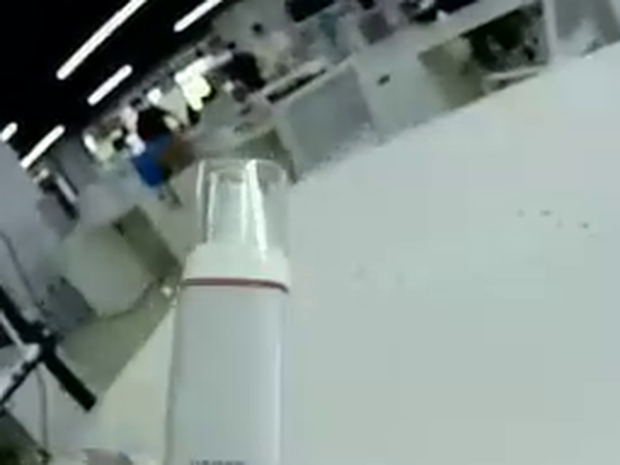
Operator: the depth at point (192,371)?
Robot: 0.11 meters
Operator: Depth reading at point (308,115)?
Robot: 1.87 meters
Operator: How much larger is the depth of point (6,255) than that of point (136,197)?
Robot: 0.65 meters
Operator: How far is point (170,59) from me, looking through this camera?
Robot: 5.31 meters
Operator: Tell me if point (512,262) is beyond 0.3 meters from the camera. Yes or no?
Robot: yes
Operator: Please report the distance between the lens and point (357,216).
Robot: 0.84 meters
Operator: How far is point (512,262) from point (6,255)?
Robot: 4.53 meters
